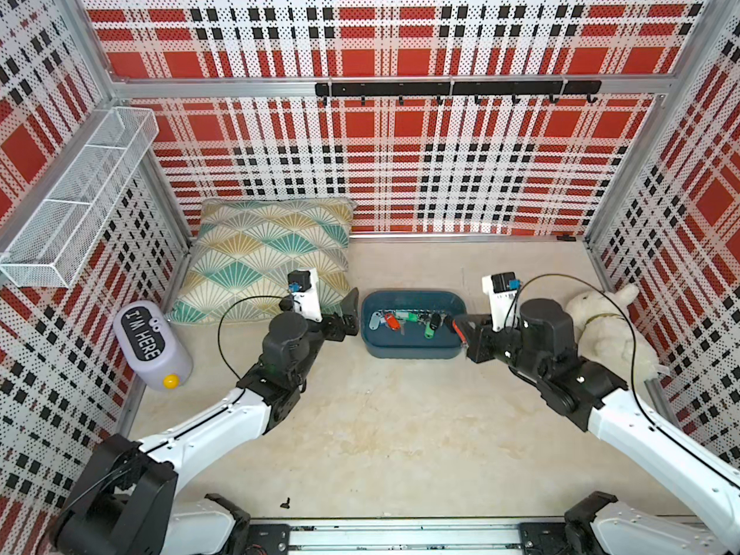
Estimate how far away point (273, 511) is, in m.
0.798
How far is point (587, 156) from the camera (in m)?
1.087
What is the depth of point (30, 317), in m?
0.714
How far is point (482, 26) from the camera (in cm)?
84.2
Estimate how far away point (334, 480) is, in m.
0.827
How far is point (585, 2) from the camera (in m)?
0.810
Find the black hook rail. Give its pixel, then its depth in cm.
(553, 89), 90.1 cm
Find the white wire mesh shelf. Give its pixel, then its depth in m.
(50, 244), 0.703 m
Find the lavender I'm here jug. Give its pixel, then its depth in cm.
(157, 356), 87.6 cm
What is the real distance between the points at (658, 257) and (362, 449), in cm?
80.6
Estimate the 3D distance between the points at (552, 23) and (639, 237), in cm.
55.8
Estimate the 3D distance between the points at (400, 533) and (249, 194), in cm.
89.2
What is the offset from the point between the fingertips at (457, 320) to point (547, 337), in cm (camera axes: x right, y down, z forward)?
8.1, 0.3, -20.8
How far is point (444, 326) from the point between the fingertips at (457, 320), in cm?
26.0
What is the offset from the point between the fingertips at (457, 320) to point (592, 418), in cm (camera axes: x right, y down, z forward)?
12.0, 9.8, -25.0
